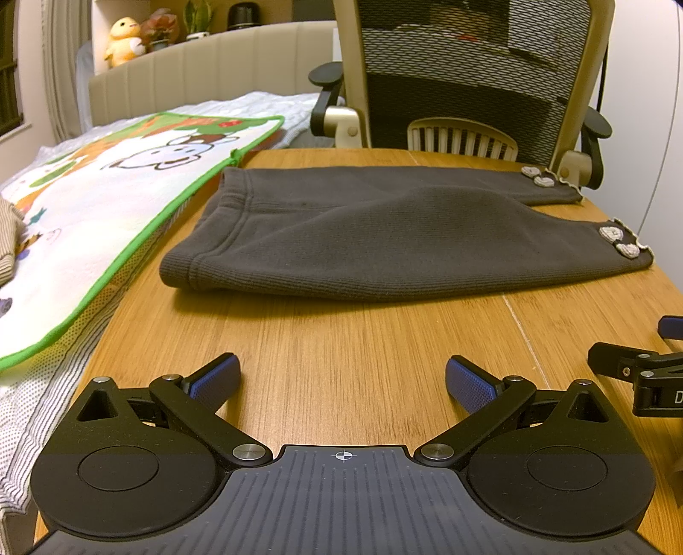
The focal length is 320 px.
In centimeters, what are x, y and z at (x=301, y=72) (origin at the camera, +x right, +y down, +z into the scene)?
(-16.5, -81.7, 104.9)

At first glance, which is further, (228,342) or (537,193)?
(537,193)

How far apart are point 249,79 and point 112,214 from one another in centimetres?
113.2

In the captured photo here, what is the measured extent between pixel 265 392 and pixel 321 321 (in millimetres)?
53

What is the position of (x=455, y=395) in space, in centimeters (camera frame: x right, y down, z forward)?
(4.9, 5.0, 12.8)

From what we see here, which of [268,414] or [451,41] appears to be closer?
[268,414]

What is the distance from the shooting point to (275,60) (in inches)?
40.42

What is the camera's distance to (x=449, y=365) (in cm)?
13.5

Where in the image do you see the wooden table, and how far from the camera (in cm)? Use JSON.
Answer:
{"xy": [341, 341], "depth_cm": 16.6}

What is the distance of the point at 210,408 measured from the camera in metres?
0.103

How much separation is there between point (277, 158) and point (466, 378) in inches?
14.91

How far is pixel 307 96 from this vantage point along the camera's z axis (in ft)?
3.323

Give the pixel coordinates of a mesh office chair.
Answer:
(469,72)

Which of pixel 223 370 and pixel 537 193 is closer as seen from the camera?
pixel 223 370

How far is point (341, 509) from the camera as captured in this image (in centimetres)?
4.5

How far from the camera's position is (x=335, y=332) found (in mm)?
171

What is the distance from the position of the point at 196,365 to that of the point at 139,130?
0.884 m

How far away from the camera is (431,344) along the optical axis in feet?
0.538

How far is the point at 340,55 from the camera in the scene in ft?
2.545
